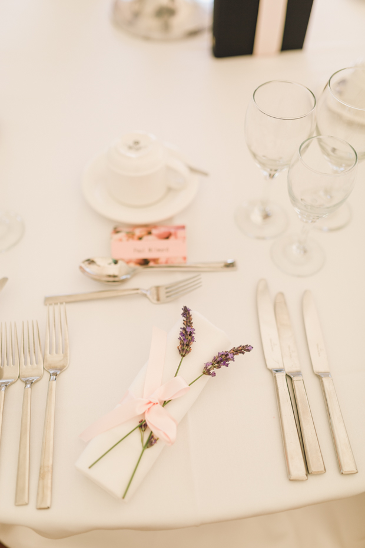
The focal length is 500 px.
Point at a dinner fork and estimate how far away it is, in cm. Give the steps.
Position in the image: (54, 370)
Edges: (42, 508), (59, 306)
Apparent span = sqrt((59 - 42)^2 + (508 - 306)^2) = 203 px
Actual span: about 19.6 cm
Depth = focal length * actual span / apparent span = 500 * 19.6 / 203 = 48.3 cm
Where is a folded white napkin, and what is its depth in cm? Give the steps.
Position in the image: (178, 408)
Edges: (100, 485), (213, 326)
Apparent span = sqrt((213 - 100)^2 + (485 - 326)^2) = 195 px
Actual span: about 17.4 cm
Depth = focal length * actual span / apparent span = 500 * 17.4 / 195 = 44.6 cm
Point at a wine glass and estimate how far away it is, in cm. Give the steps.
Position in the image: (274, 147)
Edges: (256, 237), (286, 81)
Apparent span = sqrt((286 - 256)^2 + (237 - 81)^2) = 159 px
Actual span: about 17.9 cm
Depth = focal length * actual span / apparent span = 500 * 17.9 / 159 = 56.3 cm
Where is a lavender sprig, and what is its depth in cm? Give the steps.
Position in the image: (183, 352)
Edges: (91, 467), (190, 310)
Apparent span = sqrt((190 - 91)^2 + (467 - 310)^2) = 186 px
Actual span: about 18.2 cm
Depth = focal length * actual span / apparent span = 500 * 18.2 / 186 = 48.9 cm
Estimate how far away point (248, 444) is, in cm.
47.1
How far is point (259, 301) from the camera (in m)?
0.56
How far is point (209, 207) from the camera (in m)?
0.67
